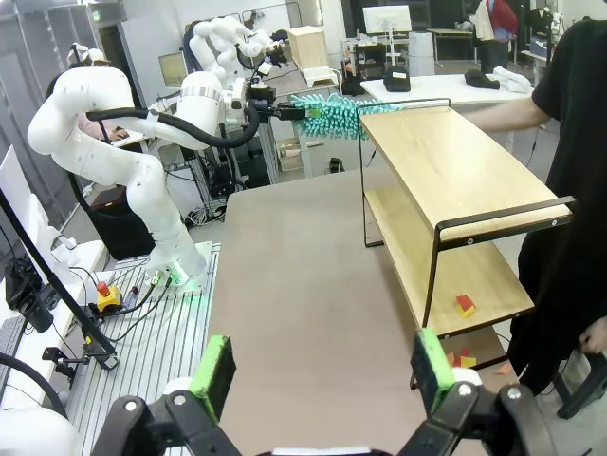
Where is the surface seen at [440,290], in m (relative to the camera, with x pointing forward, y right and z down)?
(0.510, 0.221, 0.086)

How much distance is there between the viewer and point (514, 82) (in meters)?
1.679

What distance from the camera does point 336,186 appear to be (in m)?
1.104

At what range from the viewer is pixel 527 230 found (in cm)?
33.7

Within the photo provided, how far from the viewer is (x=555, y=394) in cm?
106.2

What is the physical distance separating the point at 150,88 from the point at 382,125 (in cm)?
575.3

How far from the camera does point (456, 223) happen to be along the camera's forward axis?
34.0 centimetres

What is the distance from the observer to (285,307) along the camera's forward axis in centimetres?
74.9

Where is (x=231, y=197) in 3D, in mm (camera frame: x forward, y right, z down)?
(1162, -241, -134)

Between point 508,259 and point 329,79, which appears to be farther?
point 329,79

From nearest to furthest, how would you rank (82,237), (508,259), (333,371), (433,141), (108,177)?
(433,141)
(333,371)
(108,177)
(508,259)
(82,237)

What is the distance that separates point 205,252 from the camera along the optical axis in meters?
1.160

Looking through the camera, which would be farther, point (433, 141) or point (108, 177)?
point (108, 177)

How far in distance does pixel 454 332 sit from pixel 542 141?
365.2cm

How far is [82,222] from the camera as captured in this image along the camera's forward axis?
309.0 cm

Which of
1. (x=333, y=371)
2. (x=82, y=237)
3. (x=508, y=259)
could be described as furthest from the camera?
(x=82, y=237)

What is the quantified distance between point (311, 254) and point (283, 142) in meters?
2.776

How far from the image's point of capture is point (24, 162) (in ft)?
8.628

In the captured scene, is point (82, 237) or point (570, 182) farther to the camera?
point (82, 237)

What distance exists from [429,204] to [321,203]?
2.165ft

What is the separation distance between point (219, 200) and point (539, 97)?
229.8 cm

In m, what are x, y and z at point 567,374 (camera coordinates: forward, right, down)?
(1.000, 1.077, 0.561)

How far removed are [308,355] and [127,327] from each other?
0.635 metres
